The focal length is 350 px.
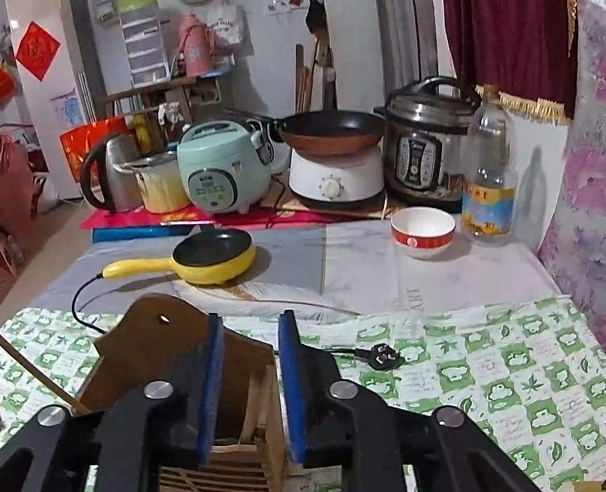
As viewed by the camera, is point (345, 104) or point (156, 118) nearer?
point (156, 118)

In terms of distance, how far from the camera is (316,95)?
6.955 ft

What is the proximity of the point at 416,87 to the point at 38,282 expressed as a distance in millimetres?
1844

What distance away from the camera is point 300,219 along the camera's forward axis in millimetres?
807

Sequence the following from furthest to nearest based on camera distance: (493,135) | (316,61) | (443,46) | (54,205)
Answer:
(54,205), (316,61), (443,46), (493,135)

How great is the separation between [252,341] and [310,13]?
221.0cm

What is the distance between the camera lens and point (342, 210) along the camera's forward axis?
0.787 metres

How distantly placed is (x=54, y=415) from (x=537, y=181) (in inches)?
32.53

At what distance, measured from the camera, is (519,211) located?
0.714m

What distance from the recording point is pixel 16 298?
1.297 m

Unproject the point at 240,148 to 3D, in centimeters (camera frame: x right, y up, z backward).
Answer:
(-13.5, 21.7, -75.0)

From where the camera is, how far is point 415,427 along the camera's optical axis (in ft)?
0.236

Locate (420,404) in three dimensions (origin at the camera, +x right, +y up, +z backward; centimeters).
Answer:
(13.3, -17.0, -33.9)

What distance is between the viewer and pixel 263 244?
72.0 cm

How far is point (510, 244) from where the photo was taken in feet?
2.010

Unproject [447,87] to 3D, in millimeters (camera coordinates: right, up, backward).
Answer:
(378, 390, -767)

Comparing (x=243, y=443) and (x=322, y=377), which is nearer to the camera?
(x=322, y=377)

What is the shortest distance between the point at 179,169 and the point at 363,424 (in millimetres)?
872

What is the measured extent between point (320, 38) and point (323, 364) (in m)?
2.237

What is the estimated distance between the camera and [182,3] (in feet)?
5.845

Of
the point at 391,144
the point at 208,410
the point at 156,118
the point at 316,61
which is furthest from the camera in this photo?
the point at 316,61

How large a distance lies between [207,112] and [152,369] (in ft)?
6.443

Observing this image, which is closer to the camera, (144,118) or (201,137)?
(201,137)
